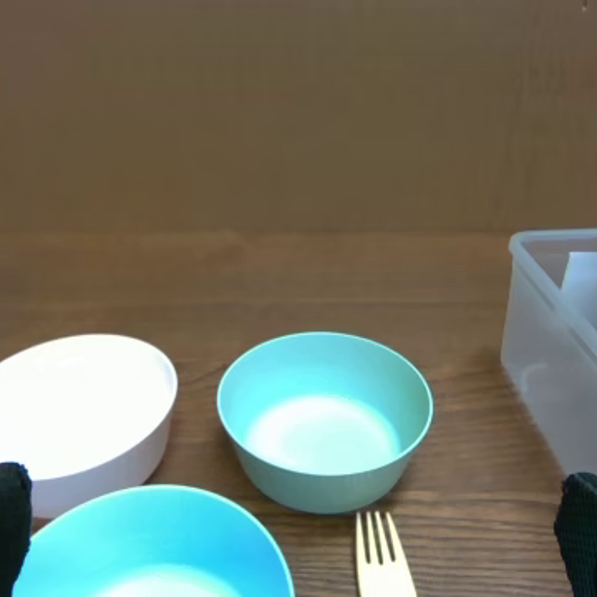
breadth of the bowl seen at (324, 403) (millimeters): 117
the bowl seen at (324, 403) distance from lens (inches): 13.9
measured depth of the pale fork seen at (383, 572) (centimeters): 25.5
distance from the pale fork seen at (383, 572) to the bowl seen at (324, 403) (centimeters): 11.9
